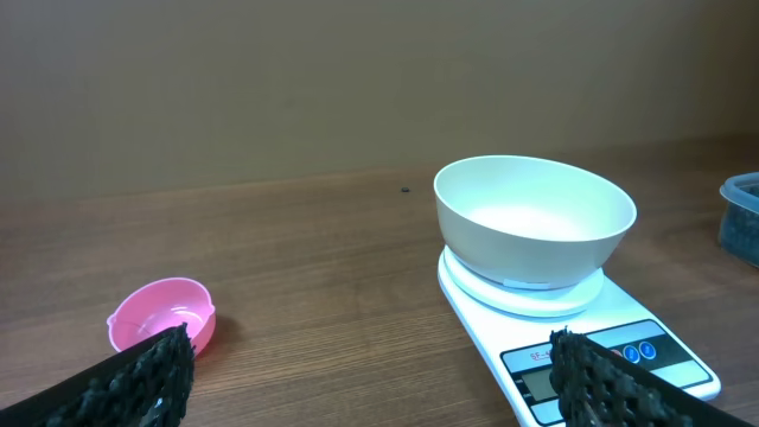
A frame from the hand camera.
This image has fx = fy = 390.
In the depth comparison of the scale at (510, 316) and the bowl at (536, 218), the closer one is the scale.
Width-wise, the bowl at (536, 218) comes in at 13.7 centimeters.
